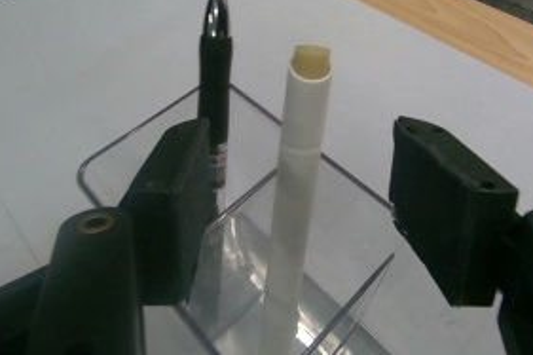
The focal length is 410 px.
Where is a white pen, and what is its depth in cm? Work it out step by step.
Position in the image: (294, 185)
Edge pixels: (273, 198), (314, 202)
Apparent size = sqrt((314 - 273)**2 + (202 - 198)**2) = 41 px
True size ~ 1.3 cm
Distance from the camera = focal length * true size / apparent size = 410 * 1.3 / 41 = 13.0 cm
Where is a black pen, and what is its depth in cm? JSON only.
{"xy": [215, 103], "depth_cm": 14.4}
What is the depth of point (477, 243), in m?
0.073
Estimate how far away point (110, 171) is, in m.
0.136
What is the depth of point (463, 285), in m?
0.076
